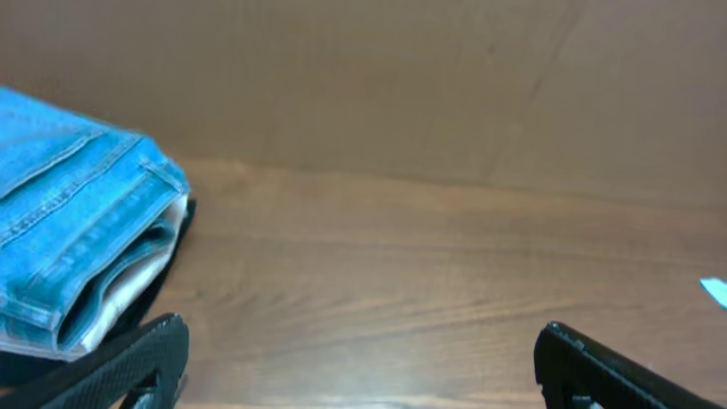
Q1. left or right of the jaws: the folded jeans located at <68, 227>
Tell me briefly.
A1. The answer is left.

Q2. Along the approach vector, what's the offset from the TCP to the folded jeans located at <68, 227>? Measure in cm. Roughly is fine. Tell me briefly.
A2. The folded jeans located at <68, 227> are 19 cm ahead.

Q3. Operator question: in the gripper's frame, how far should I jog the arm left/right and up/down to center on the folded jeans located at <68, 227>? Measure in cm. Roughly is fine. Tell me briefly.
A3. Shift 25 cm left and 8 cm down.

